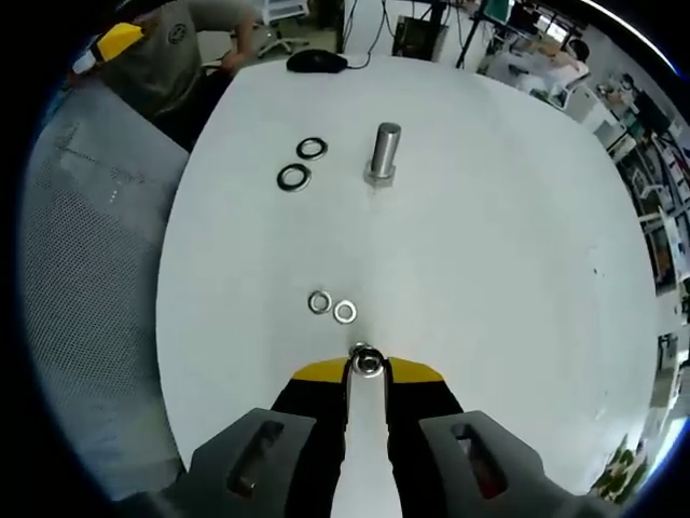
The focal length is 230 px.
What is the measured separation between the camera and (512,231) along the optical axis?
21.7 cm

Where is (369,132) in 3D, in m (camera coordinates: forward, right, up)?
(0.244, 0.010, 0.151)

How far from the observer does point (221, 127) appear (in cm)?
24.1

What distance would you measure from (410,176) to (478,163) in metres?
0.103

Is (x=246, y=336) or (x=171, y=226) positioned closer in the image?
(x=246, y=336)

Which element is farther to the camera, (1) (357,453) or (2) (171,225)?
(2) (171,225)

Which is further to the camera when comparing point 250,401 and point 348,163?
point 348,163

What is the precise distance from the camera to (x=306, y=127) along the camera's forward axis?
0.793ft

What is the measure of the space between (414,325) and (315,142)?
21.7 centimetres

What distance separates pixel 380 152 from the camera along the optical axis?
0.598ft

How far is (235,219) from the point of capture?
19.9cm

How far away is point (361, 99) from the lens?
267mm

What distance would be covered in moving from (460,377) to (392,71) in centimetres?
46.3

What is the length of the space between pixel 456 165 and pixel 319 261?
192mm

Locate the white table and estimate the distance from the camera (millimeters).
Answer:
(485, 248), 207 millimeters

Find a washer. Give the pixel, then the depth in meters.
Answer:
[368,363], 0.121 meters

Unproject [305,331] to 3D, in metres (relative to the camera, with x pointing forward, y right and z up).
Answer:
(0.173, -0.045, -0.059)

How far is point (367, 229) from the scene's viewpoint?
20.4cm

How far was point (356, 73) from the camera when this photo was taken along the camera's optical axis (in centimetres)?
29.5
